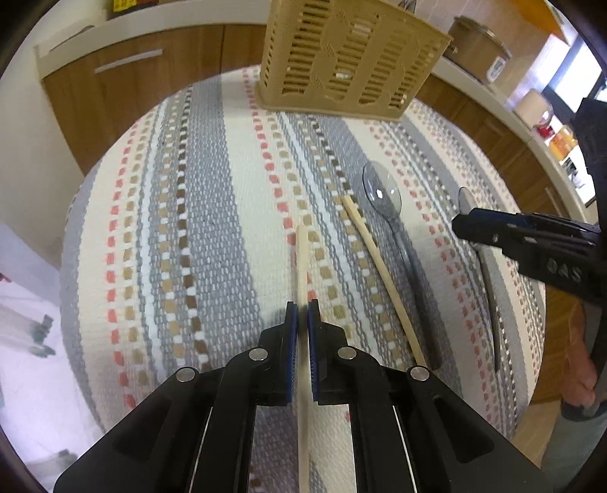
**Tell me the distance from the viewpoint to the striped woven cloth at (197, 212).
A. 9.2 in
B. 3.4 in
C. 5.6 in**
C

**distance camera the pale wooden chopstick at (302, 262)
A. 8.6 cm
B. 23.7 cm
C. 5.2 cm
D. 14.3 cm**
D

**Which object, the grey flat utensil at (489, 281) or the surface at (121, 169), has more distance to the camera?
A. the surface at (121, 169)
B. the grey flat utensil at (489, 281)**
B

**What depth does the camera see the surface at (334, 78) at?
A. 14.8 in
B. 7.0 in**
B

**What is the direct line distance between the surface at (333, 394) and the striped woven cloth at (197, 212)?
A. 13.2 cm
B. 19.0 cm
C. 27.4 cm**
A

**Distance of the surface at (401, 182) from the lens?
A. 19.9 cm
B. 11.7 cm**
A

